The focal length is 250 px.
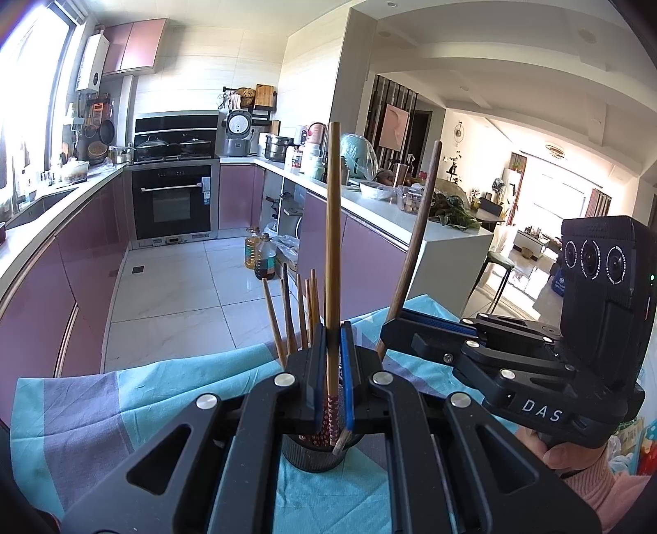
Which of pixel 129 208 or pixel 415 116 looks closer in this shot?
pixel 129 208

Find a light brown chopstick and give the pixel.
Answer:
(331,229)

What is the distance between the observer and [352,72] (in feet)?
4.811

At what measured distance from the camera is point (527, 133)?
2839 millimetres

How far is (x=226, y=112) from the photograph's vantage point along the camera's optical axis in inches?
82.52

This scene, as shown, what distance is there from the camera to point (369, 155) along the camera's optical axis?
1.599 m

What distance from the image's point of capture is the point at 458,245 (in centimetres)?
87.9

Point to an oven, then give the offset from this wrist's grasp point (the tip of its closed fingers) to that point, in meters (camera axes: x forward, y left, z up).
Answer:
(175, 201), offset (1.748, 1.353, 0.583)

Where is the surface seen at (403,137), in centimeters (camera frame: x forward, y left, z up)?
(324.4, -108.5, 183.9)

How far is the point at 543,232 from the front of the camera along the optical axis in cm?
334.4

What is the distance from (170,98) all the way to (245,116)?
2.803 feet

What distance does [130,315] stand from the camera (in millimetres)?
1163

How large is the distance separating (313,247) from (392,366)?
1087mm

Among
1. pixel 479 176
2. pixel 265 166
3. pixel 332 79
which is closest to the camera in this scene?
pixel 332 79

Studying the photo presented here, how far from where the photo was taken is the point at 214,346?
3.804 feet

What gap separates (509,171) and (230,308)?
5350mm

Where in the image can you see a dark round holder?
[311, 456]

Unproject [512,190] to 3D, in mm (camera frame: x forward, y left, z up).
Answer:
(3914, -3646, 1472)

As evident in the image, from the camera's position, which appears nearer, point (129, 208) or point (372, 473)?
point (372, 473)

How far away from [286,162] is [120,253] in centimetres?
156.5
